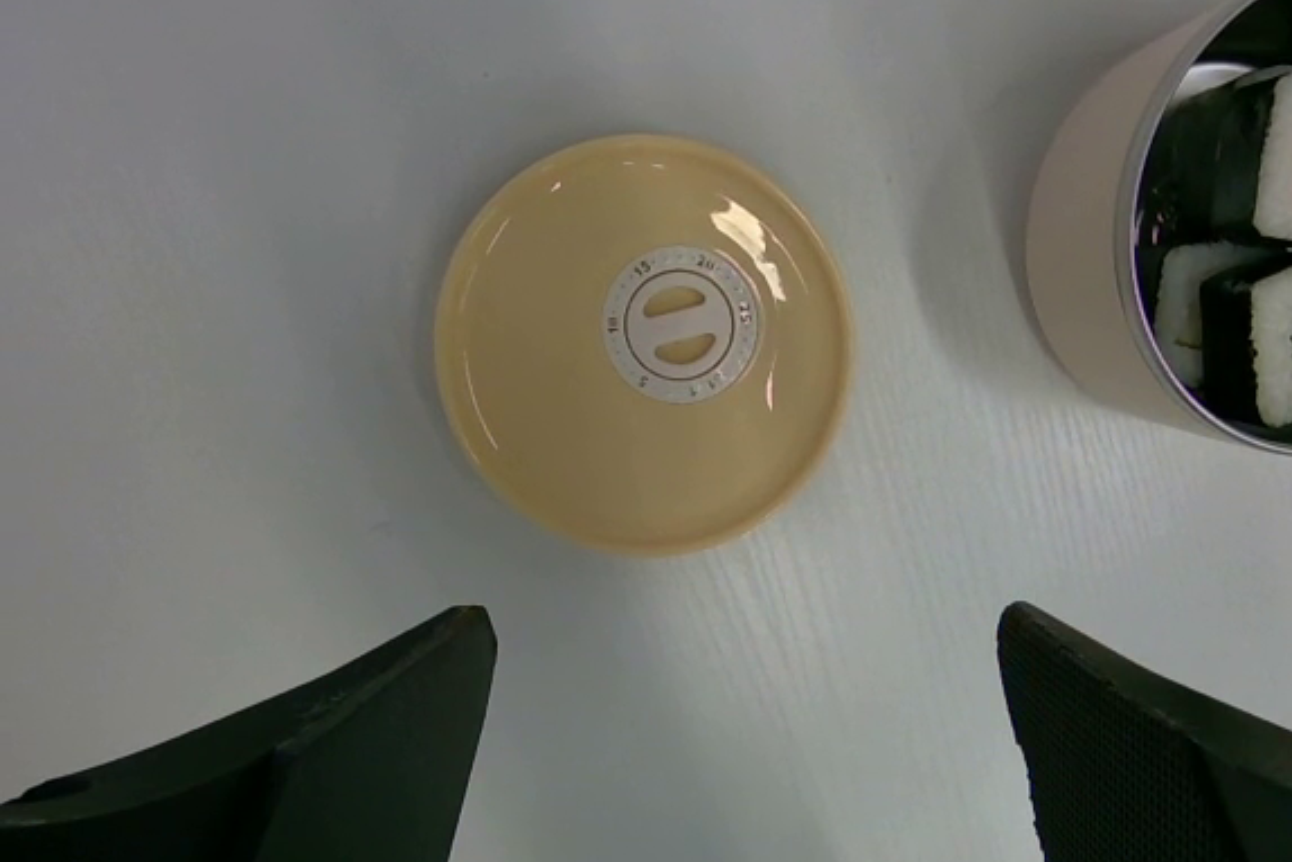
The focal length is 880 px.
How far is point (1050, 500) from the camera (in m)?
0.282
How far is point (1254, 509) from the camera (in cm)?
29.1
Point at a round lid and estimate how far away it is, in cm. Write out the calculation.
Location: (642, 316)
Opposite edges: (643, 136), (643, 552)
Size in pixels = 552 - 136 = 416 px
Actual size: about 11.4 cm
Depth = focal length * actual size / size in pixels = 880 * 11.4 / 416 = 24.1 cm
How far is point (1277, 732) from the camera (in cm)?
9.0
